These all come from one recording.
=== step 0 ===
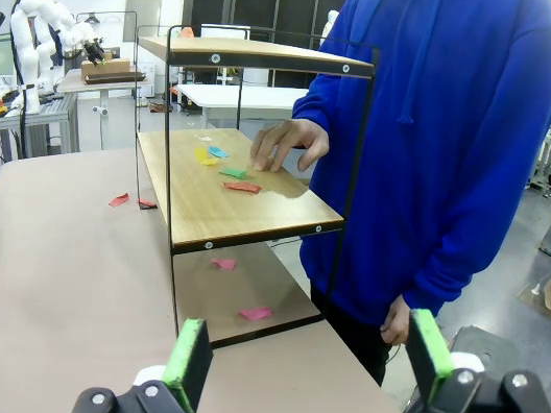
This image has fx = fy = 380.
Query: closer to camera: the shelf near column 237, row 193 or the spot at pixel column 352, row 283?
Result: The shelf near column 237, row 193.
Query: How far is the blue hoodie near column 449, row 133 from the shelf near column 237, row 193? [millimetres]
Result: 295 millimeters.
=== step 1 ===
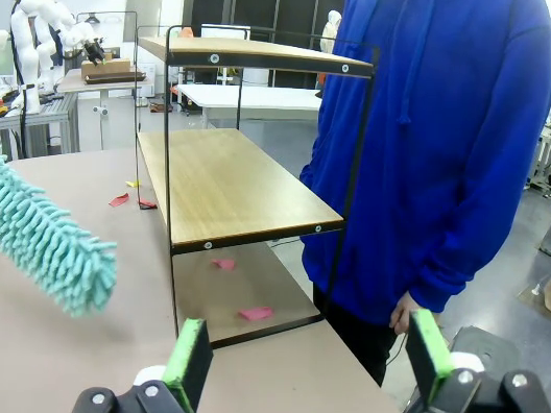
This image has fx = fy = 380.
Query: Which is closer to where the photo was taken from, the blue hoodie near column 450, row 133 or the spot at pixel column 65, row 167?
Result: The blue hoodie near column 450, row 133.
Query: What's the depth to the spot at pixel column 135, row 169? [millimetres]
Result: 925 millimeters.
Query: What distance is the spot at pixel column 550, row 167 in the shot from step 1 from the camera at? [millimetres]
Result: 3761 millimeters.
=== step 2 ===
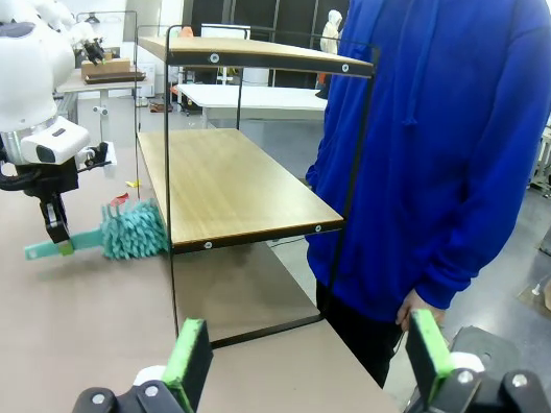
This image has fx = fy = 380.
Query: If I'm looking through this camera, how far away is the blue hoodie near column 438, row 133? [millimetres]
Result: 468 millimeters.
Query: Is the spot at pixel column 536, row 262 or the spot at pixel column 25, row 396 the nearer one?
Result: The spot at pixel column 25, row 396.
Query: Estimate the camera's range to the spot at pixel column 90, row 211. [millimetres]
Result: 710 millimeters.
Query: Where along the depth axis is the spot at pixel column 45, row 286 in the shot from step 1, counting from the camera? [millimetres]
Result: 366 millimeters.
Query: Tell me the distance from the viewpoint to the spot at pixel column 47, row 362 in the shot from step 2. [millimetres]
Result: 375 millimeters.
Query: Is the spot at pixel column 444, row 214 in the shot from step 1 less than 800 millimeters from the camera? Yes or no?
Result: Yes.
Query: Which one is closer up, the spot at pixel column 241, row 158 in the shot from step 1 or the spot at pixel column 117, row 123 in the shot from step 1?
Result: The spot at pixel column 241, row 158 in the shot from step 1.
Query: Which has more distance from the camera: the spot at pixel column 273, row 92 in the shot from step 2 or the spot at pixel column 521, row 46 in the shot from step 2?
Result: The spot at pixel column 273, row 92 in the shot from step 2.
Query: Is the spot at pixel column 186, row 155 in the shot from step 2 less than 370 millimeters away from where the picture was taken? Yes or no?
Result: No.
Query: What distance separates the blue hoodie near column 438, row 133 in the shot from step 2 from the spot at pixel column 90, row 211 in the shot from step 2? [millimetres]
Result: 658 millimeters.
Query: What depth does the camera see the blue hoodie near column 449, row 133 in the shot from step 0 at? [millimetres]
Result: 465 millimeters.
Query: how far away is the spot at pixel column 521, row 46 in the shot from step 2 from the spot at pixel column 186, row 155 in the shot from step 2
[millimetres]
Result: 513 millimeters.
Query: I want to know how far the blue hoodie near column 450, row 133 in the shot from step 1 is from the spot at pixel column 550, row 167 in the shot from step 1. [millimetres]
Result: 4598 millimeters.
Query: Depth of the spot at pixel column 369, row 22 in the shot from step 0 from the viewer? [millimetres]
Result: 534 millimeters.
